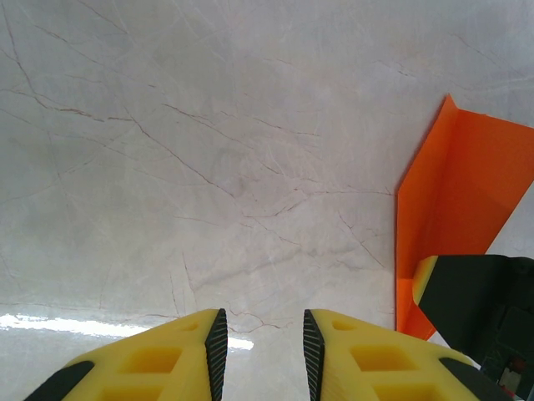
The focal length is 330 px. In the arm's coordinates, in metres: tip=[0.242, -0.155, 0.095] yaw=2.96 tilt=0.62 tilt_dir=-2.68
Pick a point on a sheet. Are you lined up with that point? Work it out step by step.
Sheet: pixel (455, 209)
Going straight down, the gripper lands at: (184, 259)
Error right in the image: about 0.195 m
Error up in the image: about 0.013 m
Image right, in the arm's axes = (cos(yaw), sin(yaw)) = (cos(2.96), sin(2.96)) = (-0.984, 0.181)
Image up, in the arm's axes = (-sin(yaw), cos(yaw)) = (-0.181, -0.984)
Move = error right * image right + error up * image up = 0.195 * (-0.984, 0.181) + 0.013 * (-0.181, -0.984) = (-0.194, 0.023) m
New position = tip + move = (0.242, -0.155) + (-0.194, 0.023) = (0.048, -0.132) m
Length of the move = sqrt((-0.194)^2 + 0.023^2) = 0.195 m
Lined up (within 0.02 m)? 0.195 >= 0.02, so no
